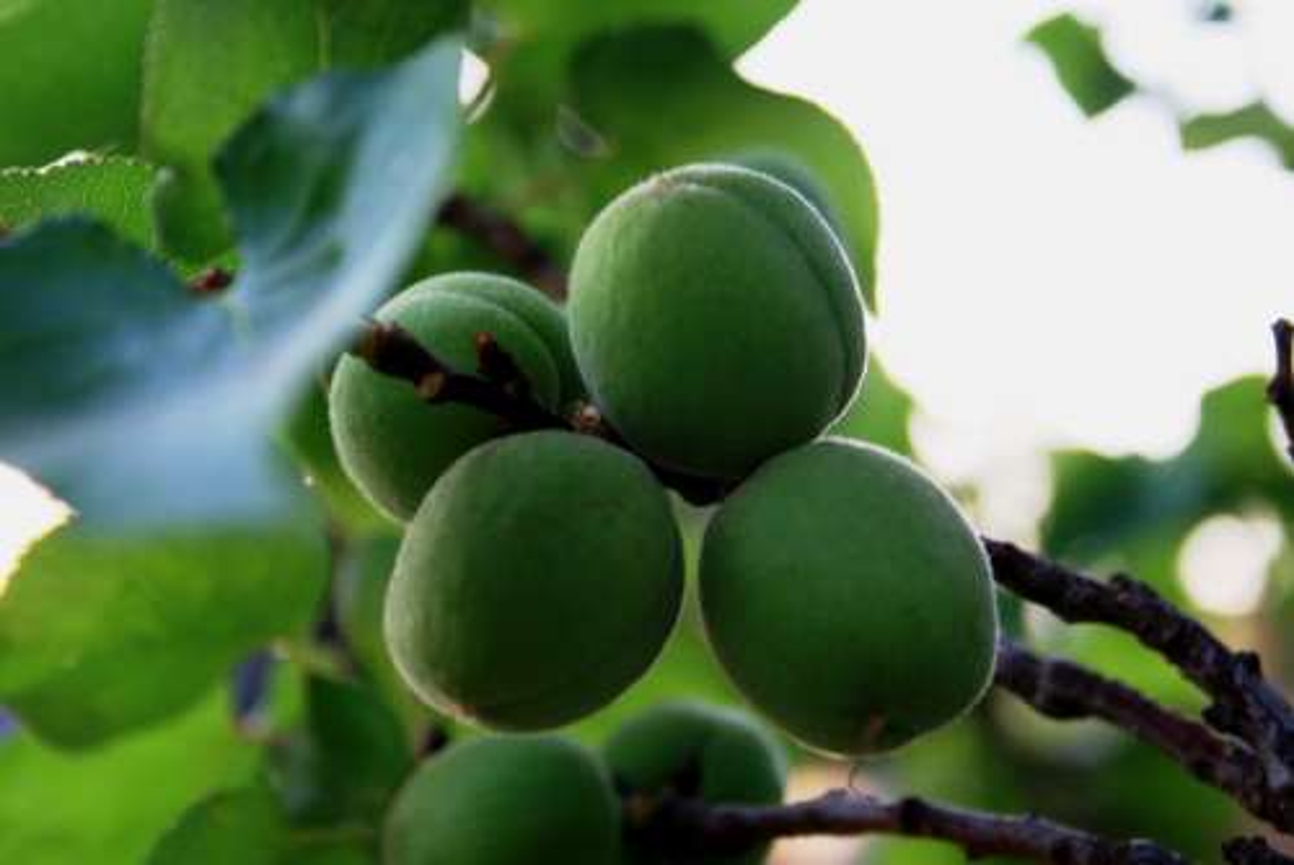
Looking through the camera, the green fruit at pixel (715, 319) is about 32.9 cm away.
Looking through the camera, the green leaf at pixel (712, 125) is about 49.8 cm away.
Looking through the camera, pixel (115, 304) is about 27.3 cm away.
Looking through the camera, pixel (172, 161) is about 32.5 cm away.
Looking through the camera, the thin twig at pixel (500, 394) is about 33.4 cm away.
